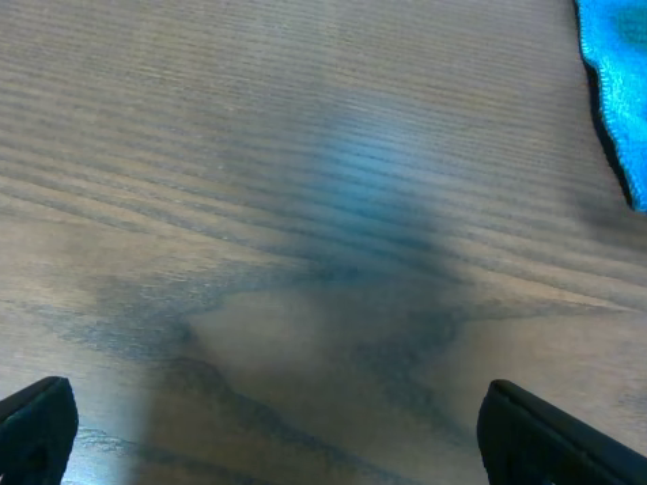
How far is the blue cloth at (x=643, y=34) laterally from where the fingertips are (inches)?
Answer: Right by 7.5 in.
Along the tool's pointing axis, how far past the tip is the blue cloth (inches)?
Answer: 7.1 in.
What vertical correction in the tool frame aligns the tool tip with the blue cloth (inches)?
Answer: Up by 2.8 in.
